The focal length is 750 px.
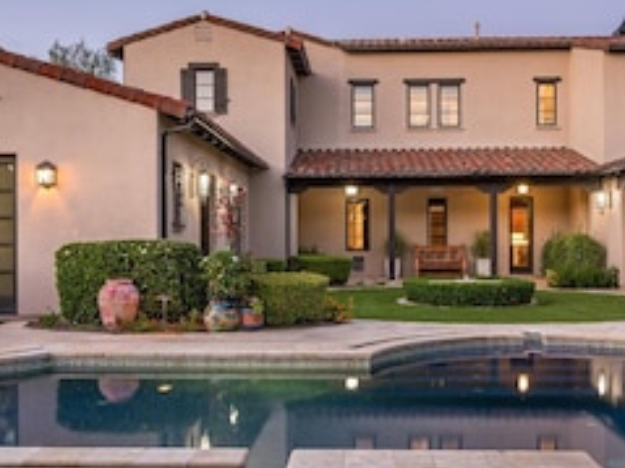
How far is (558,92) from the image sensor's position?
21465mm

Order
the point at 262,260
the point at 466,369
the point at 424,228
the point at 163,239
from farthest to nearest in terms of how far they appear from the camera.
the point at 424,228, the point at 262,260, the point at 163,239, the point at 466,369

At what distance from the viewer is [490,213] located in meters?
19.7

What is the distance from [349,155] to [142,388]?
13565 millimetres

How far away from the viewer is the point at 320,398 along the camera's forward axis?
7886mm

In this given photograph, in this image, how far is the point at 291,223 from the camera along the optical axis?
2022 cm

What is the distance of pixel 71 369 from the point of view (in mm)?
9289

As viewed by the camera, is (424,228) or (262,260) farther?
(424,228)

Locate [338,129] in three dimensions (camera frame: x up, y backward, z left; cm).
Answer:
(302, -2170, -78)

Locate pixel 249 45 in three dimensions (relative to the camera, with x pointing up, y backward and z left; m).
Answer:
(4.74, -18.96, 1.56)

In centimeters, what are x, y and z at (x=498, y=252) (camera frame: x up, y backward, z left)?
(-50, -2026, -506)

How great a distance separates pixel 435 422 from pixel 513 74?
16.4 m

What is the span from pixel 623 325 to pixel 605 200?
8259 millimetres

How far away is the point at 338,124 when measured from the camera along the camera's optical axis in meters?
21.7

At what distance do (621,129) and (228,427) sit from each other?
16.6m

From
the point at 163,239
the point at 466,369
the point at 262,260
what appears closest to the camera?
the point at 466,369

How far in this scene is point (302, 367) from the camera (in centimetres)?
924

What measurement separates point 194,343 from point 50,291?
430 centimetres

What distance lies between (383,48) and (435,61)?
1.56 meters

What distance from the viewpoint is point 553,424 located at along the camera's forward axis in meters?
6.87

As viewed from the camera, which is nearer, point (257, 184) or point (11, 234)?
point (11, 234)

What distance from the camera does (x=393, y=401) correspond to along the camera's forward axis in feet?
25.6
